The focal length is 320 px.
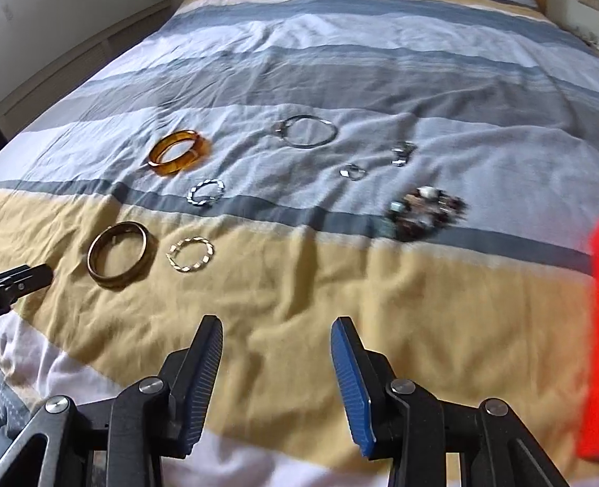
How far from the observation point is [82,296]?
0.256m

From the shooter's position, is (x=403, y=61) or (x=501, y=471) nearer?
(x=501, y=471)

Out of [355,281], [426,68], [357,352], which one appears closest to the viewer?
[357,352]

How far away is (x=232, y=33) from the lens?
0.754m

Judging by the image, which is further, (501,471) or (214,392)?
(214,392)

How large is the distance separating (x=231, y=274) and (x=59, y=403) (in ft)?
0.654

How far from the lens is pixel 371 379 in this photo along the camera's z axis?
0.087m

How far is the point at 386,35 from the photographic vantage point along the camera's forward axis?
1.918 feet

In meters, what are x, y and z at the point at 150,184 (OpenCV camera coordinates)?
(-0.177, -0.071, 0.351)

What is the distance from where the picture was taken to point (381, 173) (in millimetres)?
311

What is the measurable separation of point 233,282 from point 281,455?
0.136 meters

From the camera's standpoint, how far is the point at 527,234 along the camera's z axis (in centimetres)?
23.8

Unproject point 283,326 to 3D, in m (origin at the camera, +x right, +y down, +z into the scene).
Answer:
(-0.011, 0.058, 0.224)

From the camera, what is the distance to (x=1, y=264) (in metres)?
0.303

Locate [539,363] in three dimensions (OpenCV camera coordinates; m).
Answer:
(0.177, 0.086, 0.175)

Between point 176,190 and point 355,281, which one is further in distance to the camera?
point 176,190

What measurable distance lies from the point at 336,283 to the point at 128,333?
168mm

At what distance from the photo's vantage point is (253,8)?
0.987 meters

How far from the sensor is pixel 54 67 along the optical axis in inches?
42.01

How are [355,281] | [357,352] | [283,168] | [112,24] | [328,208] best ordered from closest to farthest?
1. [357,352]
2. [355,281]
3. [328,208]
4. [283,168]
5. [112,24]

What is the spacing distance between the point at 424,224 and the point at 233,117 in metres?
0.292

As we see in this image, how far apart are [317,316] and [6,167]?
758mm

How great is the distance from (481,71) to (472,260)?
40.0cm
